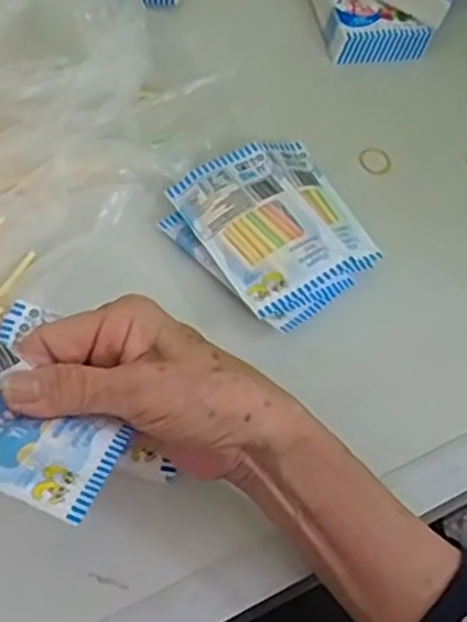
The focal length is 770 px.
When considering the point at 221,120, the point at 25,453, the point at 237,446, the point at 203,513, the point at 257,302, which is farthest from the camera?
the point at 221,120

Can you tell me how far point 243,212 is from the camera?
44.8 cm

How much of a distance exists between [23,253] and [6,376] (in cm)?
15.0

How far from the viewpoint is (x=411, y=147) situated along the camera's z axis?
0.53 m

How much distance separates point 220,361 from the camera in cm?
32.8

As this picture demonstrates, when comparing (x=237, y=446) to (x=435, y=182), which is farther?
(x=435, y=182)

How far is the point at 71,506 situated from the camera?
28.3 cm

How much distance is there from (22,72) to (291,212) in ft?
0.58

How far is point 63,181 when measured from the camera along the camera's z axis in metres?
0.45

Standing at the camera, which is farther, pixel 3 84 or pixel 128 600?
pixel 3 84

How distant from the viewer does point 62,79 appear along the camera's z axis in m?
0.45

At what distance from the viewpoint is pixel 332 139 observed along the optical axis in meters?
0.55

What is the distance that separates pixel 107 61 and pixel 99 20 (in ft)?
0.10

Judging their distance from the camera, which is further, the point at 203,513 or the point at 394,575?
the point at 203,513

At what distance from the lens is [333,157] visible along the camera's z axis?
55.4cm

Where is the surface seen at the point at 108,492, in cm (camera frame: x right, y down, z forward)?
(-6.2, 8.8, 37.9)

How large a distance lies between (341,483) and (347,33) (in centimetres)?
34.1

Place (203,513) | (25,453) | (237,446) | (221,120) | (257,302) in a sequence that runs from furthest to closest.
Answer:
(221,120), (257,302), (203,513), (237,446), (25,453)

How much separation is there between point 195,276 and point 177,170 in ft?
0.22

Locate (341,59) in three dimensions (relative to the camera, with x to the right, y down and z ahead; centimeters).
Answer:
(7.7, -18.1, 55.1)

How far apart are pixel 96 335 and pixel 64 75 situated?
0.660ft

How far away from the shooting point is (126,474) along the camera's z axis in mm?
384

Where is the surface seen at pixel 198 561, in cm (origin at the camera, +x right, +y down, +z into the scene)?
(-1.7, 11.8, 36.9)
